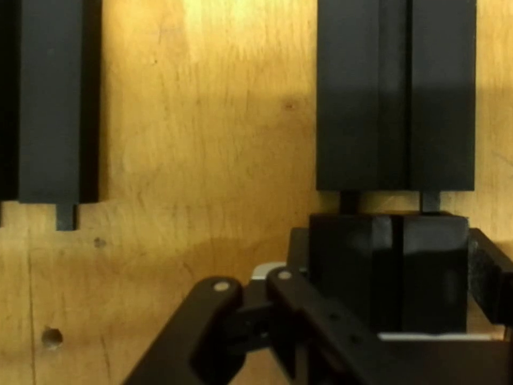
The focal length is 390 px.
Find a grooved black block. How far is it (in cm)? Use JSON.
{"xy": [443, 17], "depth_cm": 15.9}
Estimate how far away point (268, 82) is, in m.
0.173
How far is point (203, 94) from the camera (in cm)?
17.4
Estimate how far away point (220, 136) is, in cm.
17.4
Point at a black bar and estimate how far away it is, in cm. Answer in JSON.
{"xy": [61, 23], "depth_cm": 16.1}
